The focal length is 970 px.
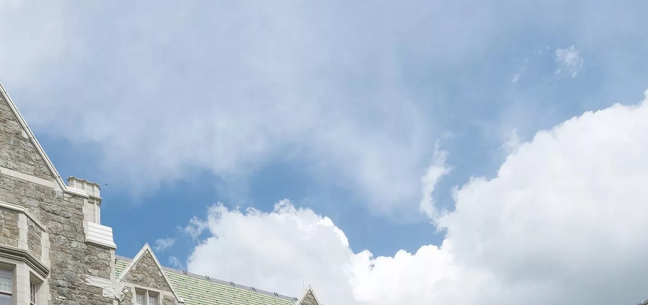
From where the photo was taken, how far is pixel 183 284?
40.9 metres

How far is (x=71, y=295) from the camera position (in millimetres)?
30821

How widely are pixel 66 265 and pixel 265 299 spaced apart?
47.8 ft

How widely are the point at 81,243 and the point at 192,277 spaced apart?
418 inches

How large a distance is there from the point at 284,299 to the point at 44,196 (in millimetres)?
16483

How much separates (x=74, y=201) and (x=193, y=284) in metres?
10.5

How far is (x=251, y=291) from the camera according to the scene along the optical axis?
4393 cm

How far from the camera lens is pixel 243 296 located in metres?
43.3

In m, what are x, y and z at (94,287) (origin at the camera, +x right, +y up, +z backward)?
(-7.56, -4.46, -31.49)

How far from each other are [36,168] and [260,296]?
15.4 m

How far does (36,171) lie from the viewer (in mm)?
31523

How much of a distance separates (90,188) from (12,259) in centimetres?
781

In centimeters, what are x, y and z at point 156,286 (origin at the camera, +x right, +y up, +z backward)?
(-654, -522, -3739)

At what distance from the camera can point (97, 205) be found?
3336 centimetres

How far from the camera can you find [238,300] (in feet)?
140

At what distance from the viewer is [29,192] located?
1225 inches

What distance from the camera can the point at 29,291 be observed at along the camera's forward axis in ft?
94.5

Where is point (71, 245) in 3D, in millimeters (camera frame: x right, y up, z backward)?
(-8329, -3059, -31533)
